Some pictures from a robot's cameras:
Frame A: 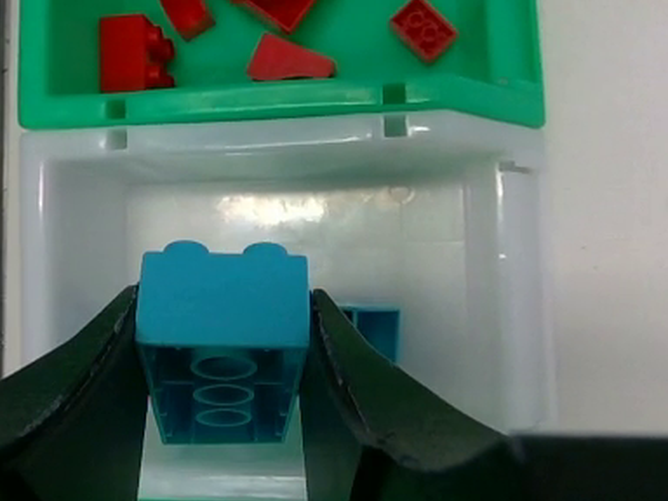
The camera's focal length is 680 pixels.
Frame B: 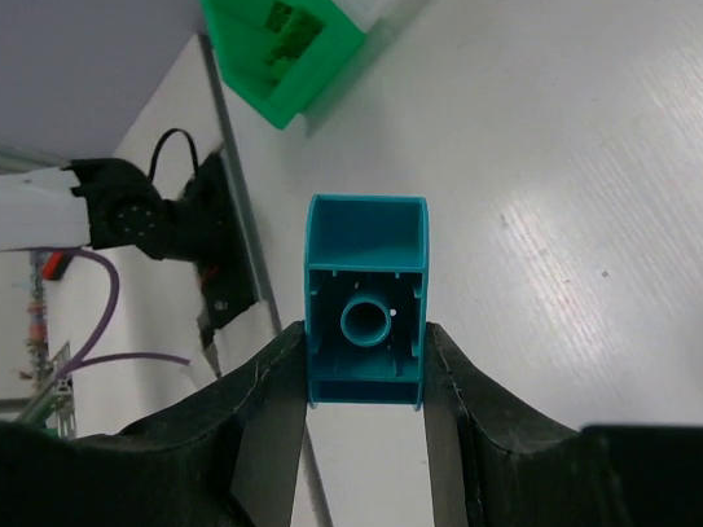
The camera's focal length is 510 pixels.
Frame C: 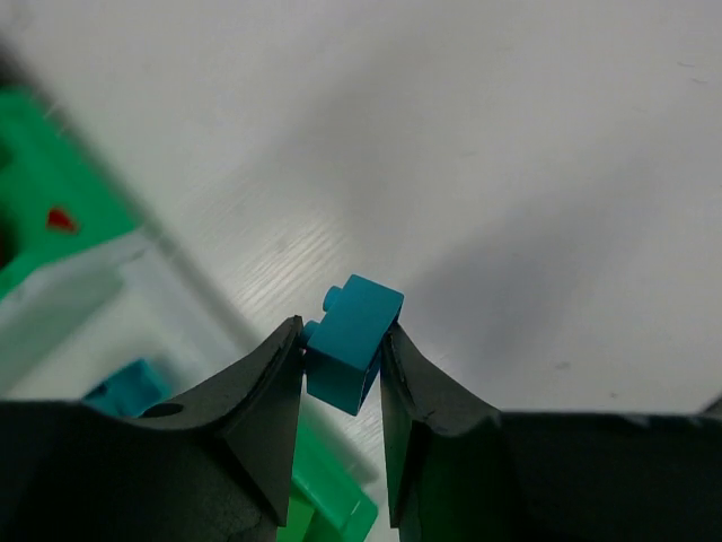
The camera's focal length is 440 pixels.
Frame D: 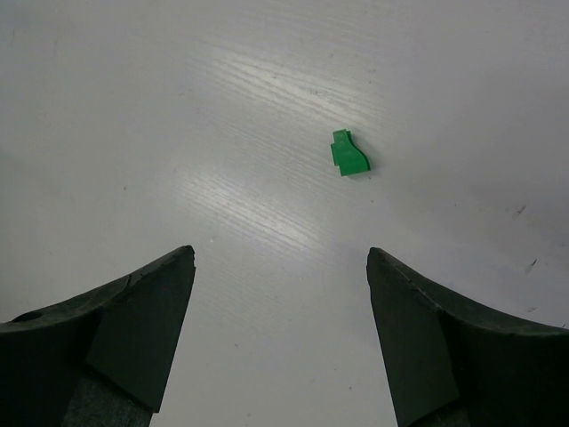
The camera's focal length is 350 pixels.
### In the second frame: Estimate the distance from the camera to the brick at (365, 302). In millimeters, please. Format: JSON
{"result_mm": 128}

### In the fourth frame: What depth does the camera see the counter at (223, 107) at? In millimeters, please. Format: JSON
{"result_mm": 288}

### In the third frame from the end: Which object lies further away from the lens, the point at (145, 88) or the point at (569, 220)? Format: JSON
{"result": "point at (145, 88)"}

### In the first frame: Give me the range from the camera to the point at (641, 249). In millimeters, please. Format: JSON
{"result_mm": 284}

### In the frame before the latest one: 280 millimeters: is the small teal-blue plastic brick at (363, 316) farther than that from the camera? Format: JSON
{"result": false}

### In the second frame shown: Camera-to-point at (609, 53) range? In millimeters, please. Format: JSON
{"result_mm": 298}

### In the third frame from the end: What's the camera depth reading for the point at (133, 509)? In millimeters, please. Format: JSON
{"result_mm": 52}

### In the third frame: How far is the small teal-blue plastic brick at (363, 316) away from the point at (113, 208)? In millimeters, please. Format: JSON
{"result_mm": 225}

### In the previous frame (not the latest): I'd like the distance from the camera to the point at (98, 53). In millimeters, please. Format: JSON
{"result_mm": 313}

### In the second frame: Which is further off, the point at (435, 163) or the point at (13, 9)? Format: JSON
{"result": "point at (13, 9)"}

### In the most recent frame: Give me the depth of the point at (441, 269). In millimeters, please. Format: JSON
{"result_mm": 243}

